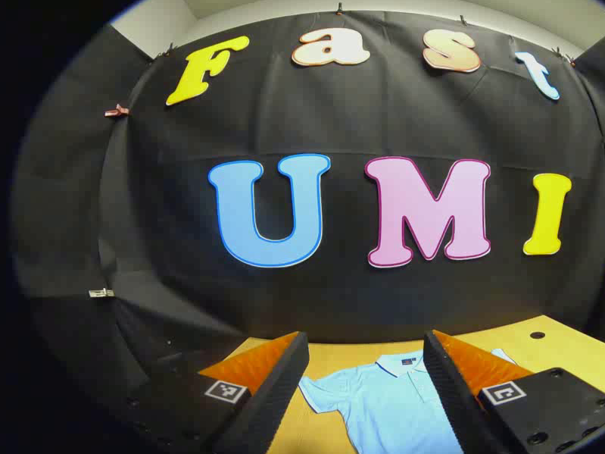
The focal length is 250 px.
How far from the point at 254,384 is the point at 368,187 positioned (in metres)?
0.555

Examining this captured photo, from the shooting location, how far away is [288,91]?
0.634 meters

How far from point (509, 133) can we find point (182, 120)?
1087mm

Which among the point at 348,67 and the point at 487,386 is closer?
the point at 487,386

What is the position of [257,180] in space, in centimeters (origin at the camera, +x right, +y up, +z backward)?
(-12.4, 14.0, -63.6)

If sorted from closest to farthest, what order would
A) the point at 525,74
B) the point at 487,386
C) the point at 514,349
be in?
the point at 487,386, the point at 514,349, the point at 525,74

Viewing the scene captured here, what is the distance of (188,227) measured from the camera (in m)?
0.688

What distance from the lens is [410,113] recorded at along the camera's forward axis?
55.2 centimetres

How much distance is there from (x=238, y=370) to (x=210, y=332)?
2.496ft

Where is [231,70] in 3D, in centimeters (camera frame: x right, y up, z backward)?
(-31.5, 63.8, -69.6)

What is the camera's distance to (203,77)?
0.728m

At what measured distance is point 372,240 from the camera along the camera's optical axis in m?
0.579

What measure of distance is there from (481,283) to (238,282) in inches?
27.66

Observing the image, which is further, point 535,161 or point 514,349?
point 535,161

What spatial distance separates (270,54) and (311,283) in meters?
0.881

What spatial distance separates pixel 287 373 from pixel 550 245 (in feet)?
2.707

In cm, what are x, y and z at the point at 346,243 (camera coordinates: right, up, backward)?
(10.8, -4.7, -59.4)

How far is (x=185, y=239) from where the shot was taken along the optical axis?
690 mm

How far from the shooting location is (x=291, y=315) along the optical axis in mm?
688

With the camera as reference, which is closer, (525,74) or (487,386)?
(487,386)

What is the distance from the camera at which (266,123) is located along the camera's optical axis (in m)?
0.639

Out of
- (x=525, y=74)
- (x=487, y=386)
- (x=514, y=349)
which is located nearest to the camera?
(x=487, y=386)

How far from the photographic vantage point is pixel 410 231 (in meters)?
0.556
